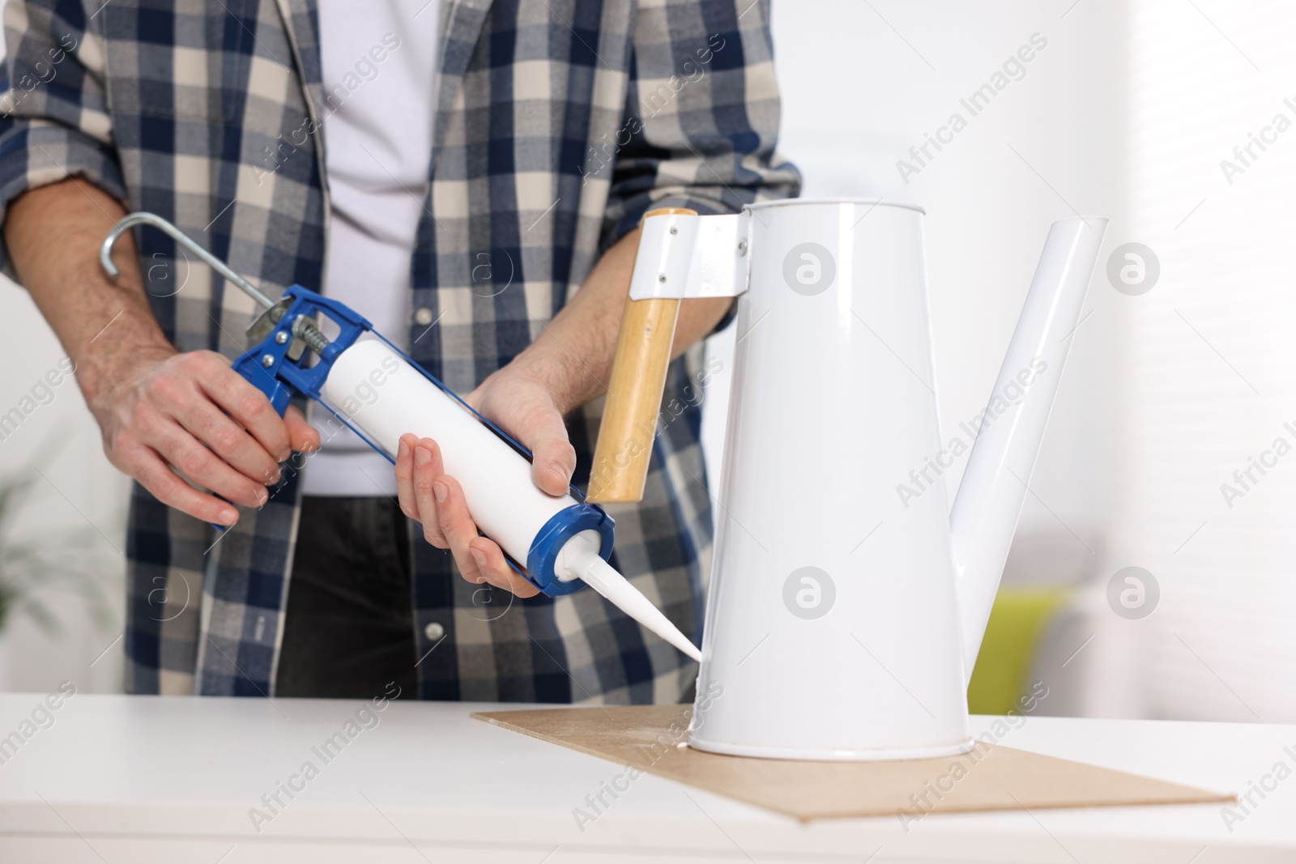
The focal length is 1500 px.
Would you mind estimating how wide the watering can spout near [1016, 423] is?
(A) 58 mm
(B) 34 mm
B
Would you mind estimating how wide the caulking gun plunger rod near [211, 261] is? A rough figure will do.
7 mm
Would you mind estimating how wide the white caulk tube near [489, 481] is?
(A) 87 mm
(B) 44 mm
B
